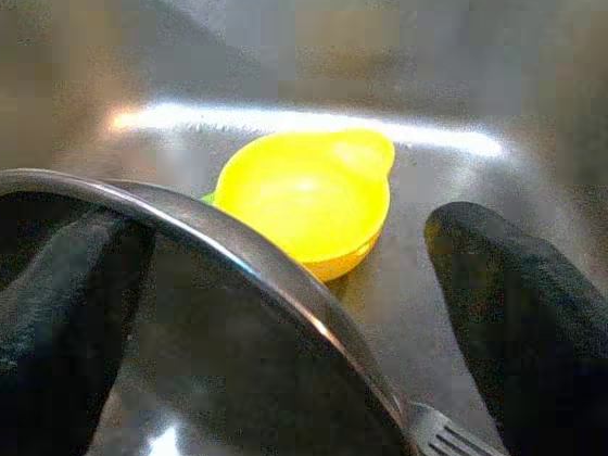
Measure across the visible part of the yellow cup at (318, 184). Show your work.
Actual span ≈ 9.9 cm
Endpoints: (254, 140), (381, 228)
Span in the image = √((381 − 254)² + (228 − 140)²) = 155 px
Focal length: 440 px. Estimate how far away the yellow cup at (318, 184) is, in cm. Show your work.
Distance from the camera = focal length × actual span ÷ span in the image = 440 × 9.9 ÷ 155 = 28.1 cm
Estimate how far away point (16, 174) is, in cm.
9.9
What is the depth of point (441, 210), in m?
0.098
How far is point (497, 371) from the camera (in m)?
0.074
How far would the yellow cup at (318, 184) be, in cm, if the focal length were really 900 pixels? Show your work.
Distance from the camera = focal length × actual span ÷ span in the image = 900 × 9.9 ÷ 155 = 57.5 cm
